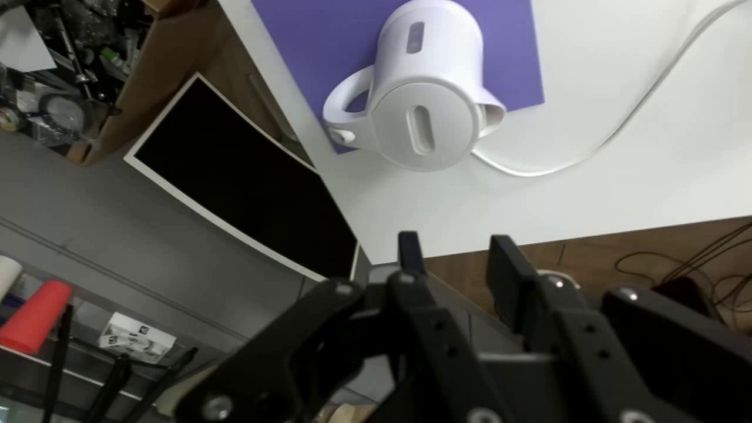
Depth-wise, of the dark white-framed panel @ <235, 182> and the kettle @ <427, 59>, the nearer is the kettle.
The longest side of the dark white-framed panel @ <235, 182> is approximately 73cm.
